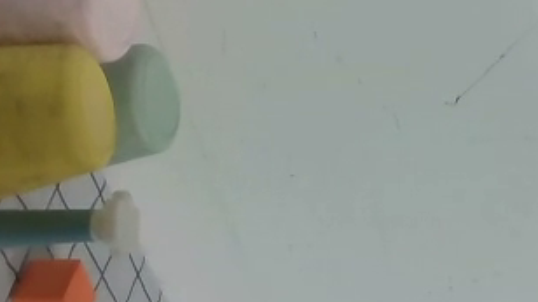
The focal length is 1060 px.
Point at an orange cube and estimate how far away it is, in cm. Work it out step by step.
Pixel: (55, 294)
Opposite edges: (11, 298), (93, 298)
Apparent size = 93 - 11 = 82 px
Physical size: about 5.4 cm
Distance from the camera = focal length * physical size / apparent size = 1060 * 5.4 / 82 = 69.8 cm
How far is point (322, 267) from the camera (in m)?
0.91
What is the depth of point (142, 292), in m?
0.93
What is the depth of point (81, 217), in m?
0.55
